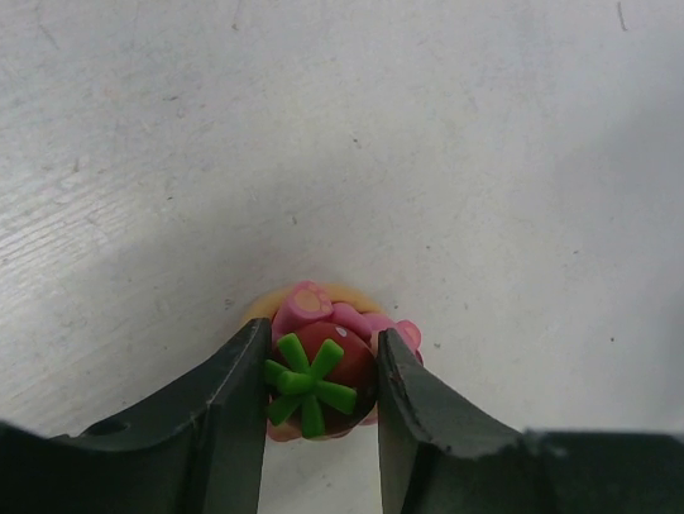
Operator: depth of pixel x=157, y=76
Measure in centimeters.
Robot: 16.4
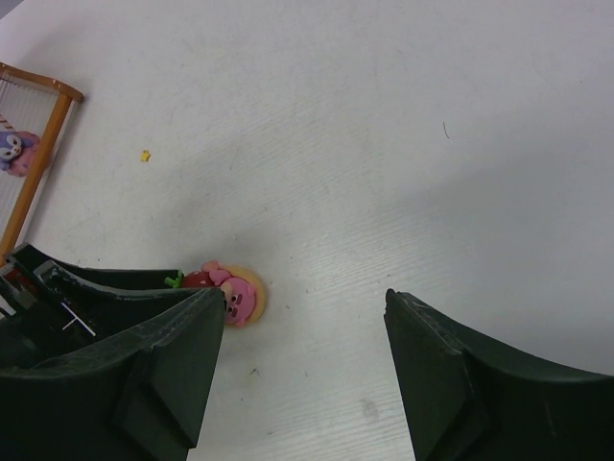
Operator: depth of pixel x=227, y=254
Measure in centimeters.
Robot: 34.6
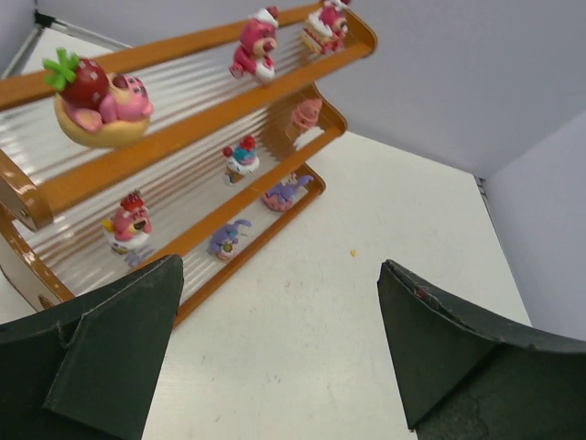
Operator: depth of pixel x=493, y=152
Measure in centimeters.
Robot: 100.8
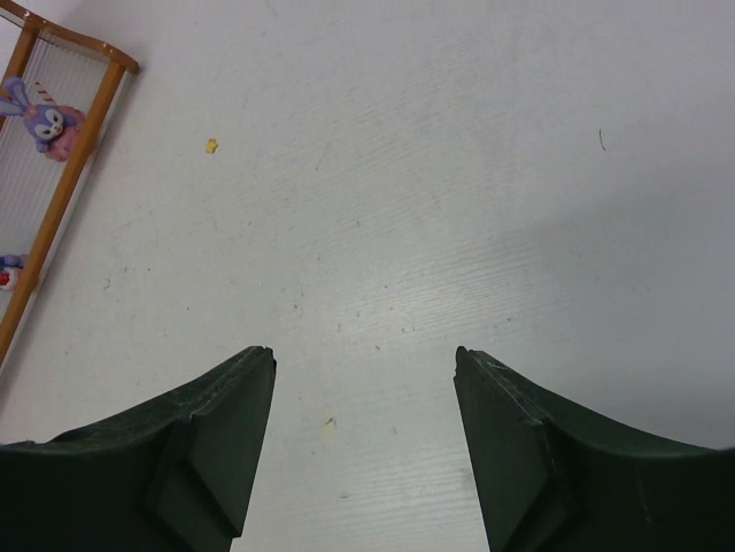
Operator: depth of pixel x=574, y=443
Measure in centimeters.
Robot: 6.3
